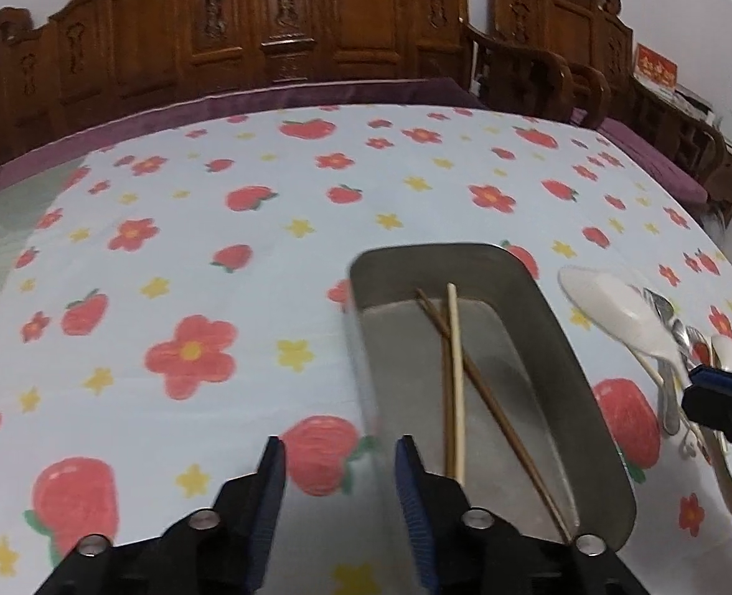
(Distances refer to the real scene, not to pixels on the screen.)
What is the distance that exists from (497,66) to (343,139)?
75.4 cm

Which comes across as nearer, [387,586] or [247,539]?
[247,539]

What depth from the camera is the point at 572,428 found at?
19.6 cm

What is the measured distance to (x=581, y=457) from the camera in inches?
7.30

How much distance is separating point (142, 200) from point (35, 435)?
0.952ft

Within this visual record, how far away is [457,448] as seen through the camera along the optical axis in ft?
0.659

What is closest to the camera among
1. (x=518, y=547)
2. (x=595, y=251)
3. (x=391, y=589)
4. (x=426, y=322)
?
(x=518, y=547)

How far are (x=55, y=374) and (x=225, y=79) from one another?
1.108 m

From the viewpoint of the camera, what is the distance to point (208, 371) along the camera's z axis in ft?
0.775

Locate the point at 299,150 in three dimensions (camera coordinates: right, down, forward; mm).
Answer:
(-81, -189, 459)

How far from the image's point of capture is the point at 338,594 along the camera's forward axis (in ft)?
0.490

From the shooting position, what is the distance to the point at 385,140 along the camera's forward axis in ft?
1.614

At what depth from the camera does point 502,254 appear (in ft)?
0.834

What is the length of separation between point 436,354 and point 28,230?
52.5 cm

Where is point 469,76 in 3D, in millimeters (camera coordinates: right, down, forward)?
(350, -748, 1095)

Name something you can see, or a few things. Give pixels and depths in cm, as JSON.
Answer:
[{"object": "pale chopstick", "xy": [457, 377], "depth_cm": 22.7}]

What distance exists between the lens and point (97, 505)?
6.44 inches

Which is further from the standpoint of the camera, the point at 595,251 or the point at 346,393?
the point at 595,251
